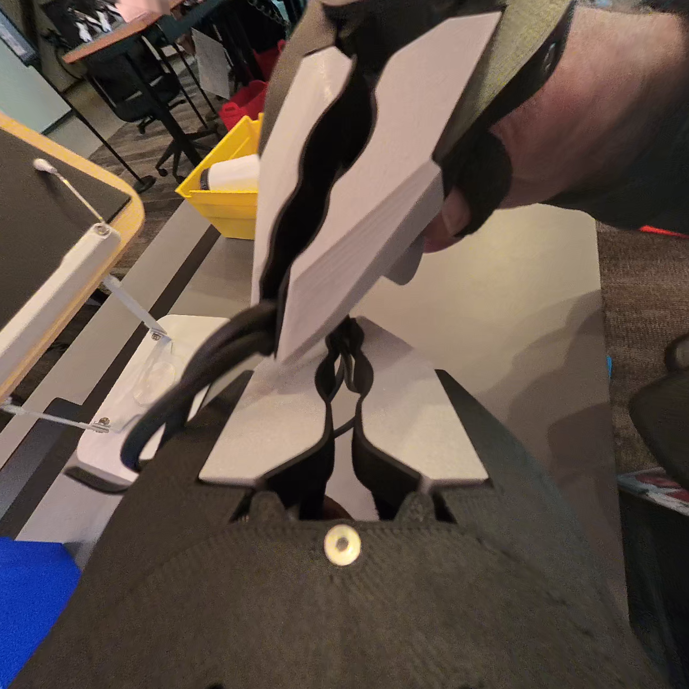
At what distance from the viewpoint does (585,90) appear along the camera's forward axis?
0.098m

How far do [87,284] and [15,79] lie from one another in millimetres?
7325

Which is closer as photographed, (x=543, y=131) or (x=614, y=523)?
(x=543, y=131)

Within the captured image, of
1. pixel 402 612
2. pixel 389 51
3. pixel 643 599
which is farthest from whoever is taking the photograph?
pixel 643 599

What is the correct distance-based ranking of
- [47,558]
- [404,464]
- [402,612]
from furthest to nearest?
[47,558], [404,464], [402,612]

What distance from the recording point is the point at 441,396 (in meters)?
0.084

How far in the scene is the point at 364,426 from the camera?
7.5 cm

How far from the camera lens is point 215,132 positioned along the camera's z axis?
2.751 metres

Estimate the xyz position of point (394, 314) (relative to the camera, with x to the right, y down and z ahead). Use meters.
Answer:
(0.060, -0.036, 0.344)

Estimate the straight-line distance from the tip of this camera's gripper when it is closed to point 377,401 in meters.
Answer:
0.066

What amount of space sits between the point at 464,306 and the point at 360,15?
27.3cm

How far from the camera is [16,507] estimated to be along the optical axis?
0.365 meters

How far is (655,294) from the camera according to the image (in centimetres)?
93.7

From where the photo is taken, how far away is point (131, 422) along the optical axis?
373mm

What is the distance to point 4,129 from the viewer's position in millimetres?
275

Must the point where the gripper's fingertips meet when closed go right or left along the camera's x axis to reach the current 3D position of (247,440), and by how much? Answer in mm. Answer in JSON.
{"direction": "left", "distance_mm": 24}

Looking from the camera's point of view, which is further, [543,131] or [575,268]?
[575,268]

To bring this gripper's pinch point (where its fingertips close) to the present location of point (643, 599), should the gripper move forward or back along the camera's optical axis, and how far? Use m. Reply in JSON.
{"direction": "forward", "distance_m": 0.057}

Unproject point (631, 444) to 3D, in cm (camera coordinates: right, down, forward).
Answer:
(76.4, 26.6, 76.8)

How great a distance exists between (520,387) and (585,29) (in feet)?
0.773

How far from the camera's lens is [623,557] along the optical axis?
0.697ft

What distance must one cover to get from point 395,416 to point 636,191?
17.7 cm

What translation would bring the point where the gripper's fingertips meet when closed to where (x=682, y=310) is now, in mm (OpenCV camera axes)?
(1041, -94, 747)

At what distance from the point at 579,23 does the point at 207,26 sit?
12.534 feet

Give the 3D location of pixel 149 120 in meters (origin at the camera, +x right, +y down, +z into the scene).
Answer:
(-1.520, -1.750, 2.253)

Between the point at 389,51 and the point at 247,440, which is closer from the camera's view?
the point at 247,440

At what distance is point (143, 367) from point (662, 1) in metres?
0.536
